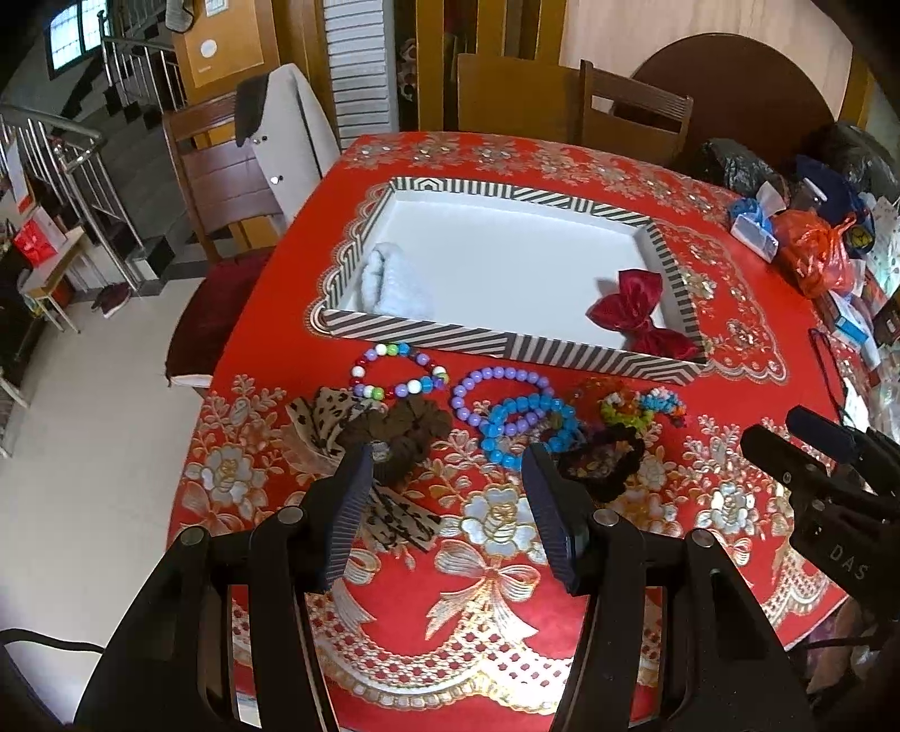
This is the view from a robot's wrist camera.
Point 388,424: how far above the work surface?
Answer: It's 0.7 inches up.
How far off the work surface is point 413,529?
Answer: It's 0.9 inches up.
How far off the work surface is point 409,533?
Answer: Its height is 0.9 inches.
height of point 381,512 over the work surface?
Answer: It's 0.6 inches up.
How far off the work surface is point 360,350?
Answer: Its height is 0.0 inches.
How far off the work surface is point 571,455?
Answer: It's 0.7 inches up.
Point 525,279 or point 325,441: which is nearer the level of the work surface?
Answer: It's point 525,279.
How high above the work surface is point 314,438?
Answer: It's 1.0 inches up.
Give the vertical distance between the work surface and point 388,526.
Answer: Its height is 0.6 inches.
